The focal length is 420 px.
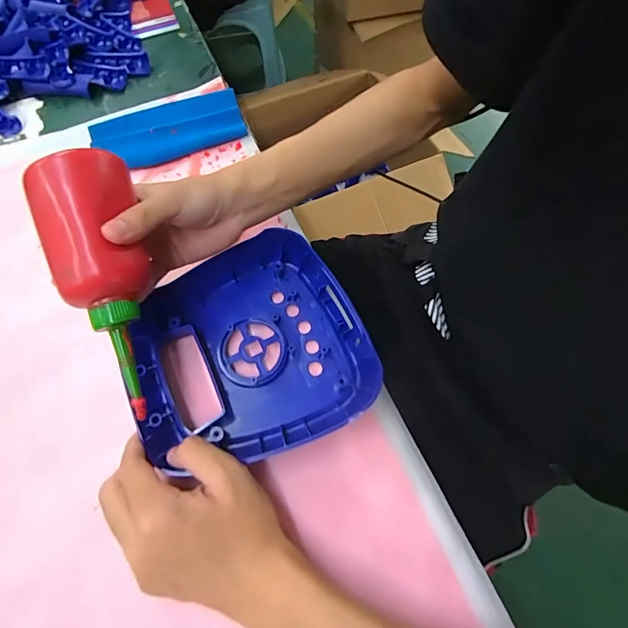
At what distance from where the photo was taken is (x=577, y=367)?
1.145 ft

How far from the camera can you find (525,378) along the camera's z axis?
0.394m

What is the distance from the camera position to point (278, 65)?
1307 millimetres

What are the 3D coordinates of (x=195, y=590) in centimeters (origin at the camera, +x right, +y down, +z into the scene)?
(-7.0, 15.3, 25.8)

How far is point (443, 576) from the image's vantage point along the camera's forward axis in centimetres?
30.7

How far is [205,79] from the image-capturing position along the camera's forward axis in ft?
1.575

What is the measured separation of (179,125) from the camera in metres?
0.438

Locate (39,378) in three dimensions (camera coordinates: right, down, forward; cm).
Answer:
(-23.6, 5.3, 35.1)

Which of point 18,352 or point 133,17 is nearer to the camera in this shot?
point 18,352

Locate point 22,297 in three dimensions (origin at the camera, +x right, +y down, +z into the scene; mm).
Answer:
(-278, -17, 377)

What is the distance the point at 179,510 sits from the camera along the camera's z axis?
25.3 cm

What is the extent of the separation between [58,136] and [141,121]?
10.2cm

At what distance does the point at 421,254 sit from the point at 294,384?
0.237 metres

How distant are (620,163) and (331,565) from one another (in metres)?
0.327

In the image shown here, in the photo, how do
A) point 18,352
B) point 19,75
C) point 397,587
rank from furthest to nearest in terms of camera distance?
1. point 19,75
2. point 18,352
3. point 397,587

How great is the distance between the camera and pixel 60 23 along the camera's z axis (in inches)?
18.81

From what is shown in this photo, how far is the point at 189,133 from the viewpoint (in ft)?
1.423

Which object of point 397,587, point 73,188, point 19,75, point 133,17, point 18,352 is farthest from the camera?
point 133,17

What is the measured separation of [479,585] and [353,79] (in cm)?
119.2

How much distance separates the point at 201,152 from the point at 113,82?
178 mm

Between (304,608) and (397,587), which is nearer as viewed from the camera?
(304,608)

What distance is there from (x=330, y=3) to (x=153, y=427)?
1393 millimetres

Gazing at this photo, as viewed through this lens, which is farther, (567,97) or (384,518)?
(384,518)
